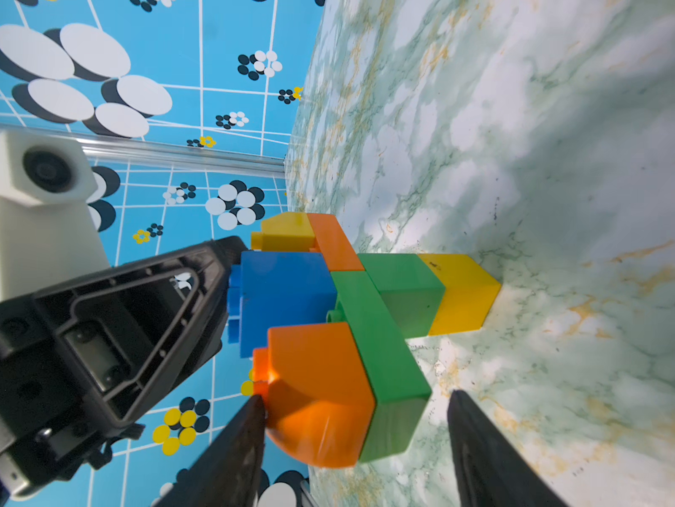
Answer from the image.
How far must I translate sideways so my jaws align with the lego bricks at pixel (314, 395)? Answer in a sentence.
The lateral offset of the lego bricks at pixel (314, 395) from the gripper fingertips is 10mm left.

